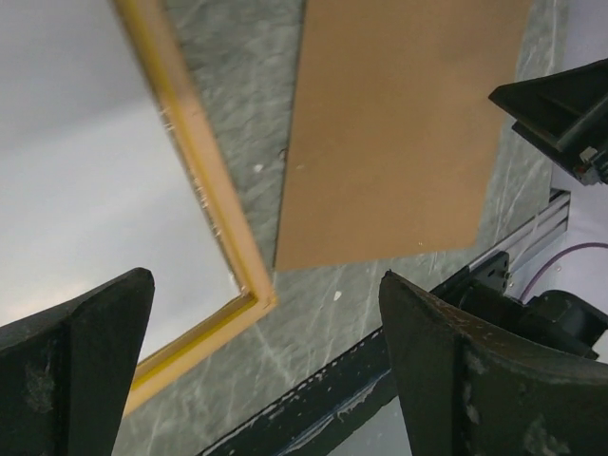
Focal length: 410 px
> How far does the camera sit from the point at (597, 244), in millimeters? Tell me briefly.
Looks like 678 mm.
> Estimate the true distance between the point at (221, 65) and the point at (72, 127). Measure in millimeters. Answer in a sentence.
That's roughly 104 mm.
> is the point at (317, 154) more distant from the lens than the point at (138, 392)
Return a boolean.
true
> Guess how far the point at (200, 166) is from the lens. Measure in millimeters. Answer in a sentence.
It's about 275 mm away.
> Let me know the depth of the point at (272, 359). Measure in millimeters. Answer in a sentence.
The point at (272, 359) sits about 375 mm away.
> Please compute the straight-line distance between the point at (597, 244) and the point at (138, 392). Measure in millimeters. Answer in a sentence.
It's about 713 mm.
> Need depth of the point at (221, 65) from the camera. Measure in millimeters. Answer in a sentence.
I'd estimate 273 mm.
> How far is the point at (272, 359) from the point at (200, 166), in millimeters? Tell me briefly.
Around 195 mm.
